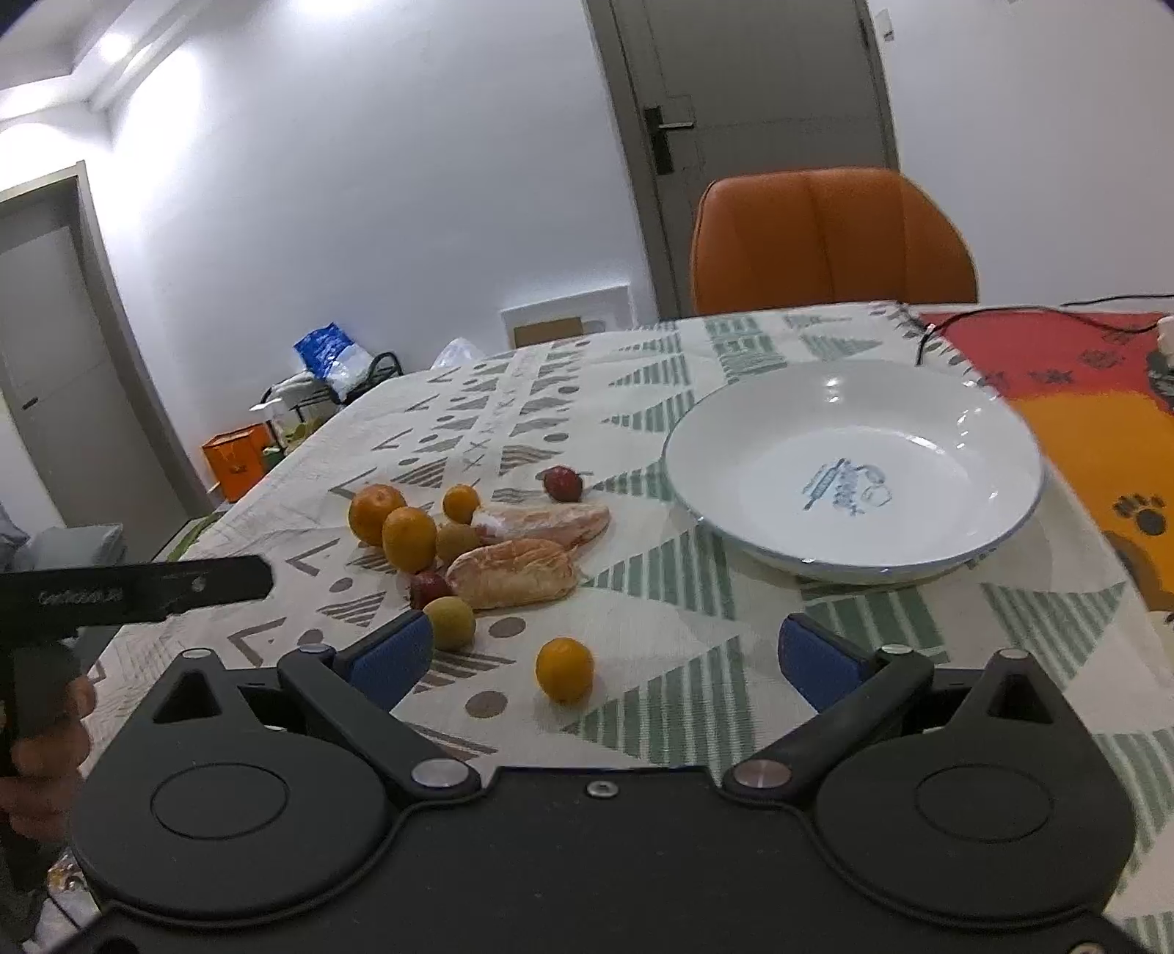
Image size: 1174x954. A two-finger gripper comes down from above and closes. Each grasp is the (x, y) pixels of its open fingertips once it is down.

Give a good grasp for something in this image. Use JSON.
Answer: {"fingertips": [[518, 699], [618, 657]]}

